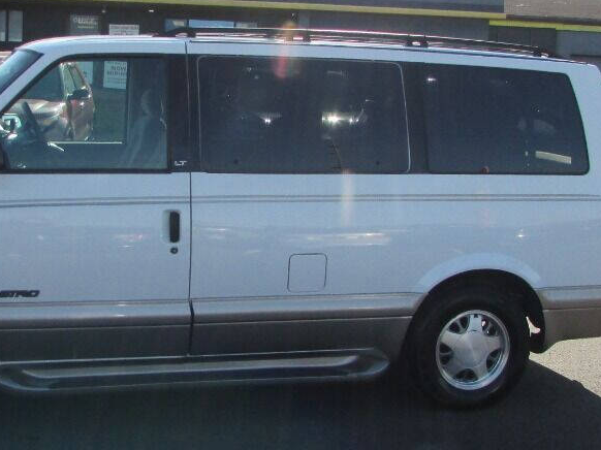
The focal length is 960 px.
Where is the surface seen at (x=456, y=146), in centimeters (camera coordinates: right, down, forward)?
(86, -44, 532)

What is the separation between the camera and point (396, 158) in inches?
204

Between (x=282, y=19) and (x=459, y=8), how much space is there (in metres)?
5.09

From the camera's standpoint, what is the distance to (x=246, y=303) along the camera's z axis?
194 inches

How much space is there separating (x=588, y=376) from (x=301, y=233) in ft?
8.17

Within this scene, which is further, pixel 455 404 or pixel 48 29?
pixel 48 29

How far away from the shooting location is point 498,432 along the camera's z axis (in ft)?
17.3

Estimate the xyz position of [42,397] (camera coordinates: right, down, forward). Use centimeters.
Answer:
(-139, 93, 517)

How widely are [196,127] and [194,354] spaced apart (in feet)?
3.83

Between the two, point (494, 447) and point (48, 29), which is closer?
point (494, 447)

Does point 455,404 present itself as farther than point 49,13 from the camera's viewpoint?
No

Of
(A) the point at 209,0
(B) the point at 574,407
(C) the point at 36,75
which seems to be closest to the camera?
(C) the point at 36,75

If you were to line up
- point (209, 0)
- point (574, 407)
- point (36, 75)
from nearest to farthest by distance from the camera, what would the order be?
point (36, 75) → point (574, 407) → point (209, 0)

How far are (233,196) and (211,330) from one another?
2.28 feet

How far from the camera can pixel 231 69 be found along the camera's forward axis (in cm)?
495

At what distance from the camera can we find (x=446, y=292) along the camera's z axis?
210 inches

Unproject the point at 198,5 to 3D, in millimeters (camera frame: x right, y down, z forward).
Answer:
(-2865, -6178, 26719)

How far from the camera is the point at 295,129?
16.5 feet

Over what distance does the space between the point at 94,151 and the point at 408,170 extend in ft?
5.46

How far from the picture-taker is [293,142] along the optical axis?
5.01 m

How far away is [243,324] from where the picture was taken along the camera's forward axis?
4949 millimetres

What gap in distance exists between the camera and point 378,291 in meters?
5.14

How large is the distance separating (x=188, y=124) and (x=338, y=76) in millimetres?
877
